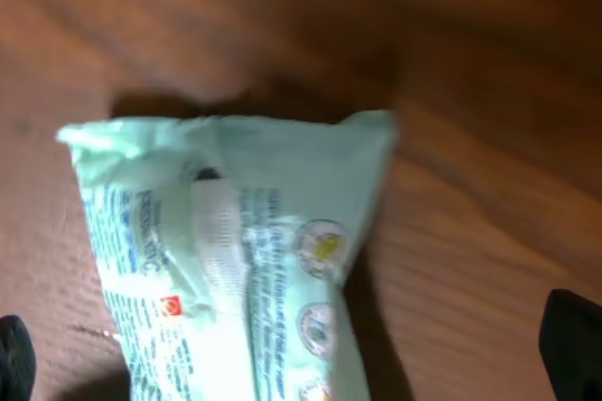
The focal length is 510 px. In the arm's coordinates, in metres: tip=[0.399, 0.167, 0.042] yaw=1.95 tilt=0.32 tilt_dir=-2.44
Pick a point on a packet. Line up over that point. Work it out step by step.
Packet: pixel (229, 198)
Where the gripper would land: (281, 299)
Offset right in the image: about -0.012 m
Offset up in the image: about 0.024 m
Image right, in the arm's axes = (cos(yaw), sin(yaw)) = (cos(1.95), sin(1.95)) = (-0.370, 0.929)
Image up, in the arm's axes = (-sin(yaw), cos(yaw)) = (-0.929, -0.370)
Move = offset right * image right + offset up * image up = -0.012 * (-0.370, 0.929) + 0.024 * (-0.929, -0.370) = (-0.018, -0.020) m
Goal = tip + move = (0.399, 0.167) + (-0.018, -0.020) = (0.381, 0.147) m
Distance to move = sqrt((-0.018)^2 + (-0.020)^2) = 0.027 m
Already lined up (within 0.02 m)? 0.027 >= 0.02, so no
